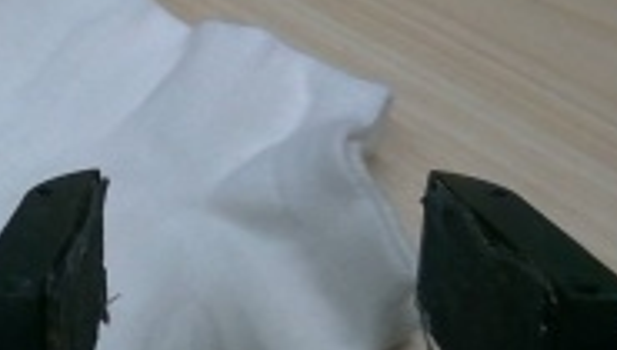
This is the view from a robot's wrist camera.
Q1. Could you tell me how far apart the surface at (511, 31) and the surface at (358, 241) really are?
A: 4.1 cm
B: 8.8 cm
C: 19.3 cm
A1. B

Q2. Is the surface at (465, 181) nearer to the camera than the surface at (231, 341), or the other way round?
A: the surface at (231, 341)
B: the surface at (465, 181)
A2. B

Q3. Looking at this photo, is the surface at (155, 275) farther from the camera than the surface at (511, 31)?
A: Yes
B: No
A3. B

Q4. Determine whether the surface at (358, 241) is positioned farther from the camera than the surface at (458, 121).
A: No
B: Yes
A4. A

